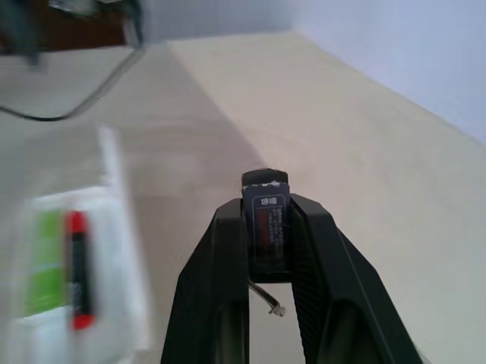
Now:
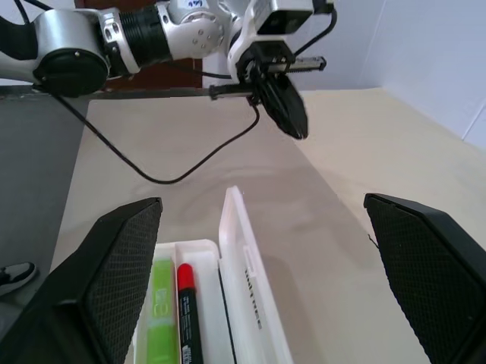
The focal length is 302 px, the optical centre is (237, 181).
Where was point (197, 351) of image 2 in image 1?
[86, 287]
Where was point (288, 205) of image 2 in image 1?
[189, 146]
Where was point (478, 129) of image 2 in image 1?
[374, 63]
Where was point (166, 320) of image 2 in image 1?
[55, 265]
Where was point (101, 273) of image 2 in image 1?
on the gripper
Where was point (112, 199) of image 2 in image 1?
out of view
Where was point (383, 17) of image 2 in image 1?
out of view
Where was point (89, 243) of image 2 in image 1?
on the gripper
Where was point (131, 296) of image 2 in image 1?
on the gripper
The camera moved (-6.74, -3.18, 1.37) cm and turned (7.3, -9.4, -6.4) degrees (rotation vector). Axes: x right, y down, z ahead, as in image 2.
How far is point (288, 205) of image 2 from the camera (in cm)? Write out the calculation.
In image 1: (189, 146)
Lens distortion: small
Corrected for the turn = (189, 146) rotated by (-7.3, 9.4, 6.4) degrees = (241, 183)
Parallax in x = 241 - 288 = -47 px
Pixels from centre = 241 - 237 = 4 px
Depth = (focal length * move right - pixels from centre * move ahead) / parallax = (302 * (-6.74) - 4 * 1.37) / (-47) = (-2035.48 - 5.48) / (-47) = -2040.96 / (-47) = 43.4 cm
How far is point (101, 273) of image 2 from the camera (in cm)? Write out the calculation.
In image 1: it moves with the camera, so can't triangulate
Depth by eye: about 6.0 cm
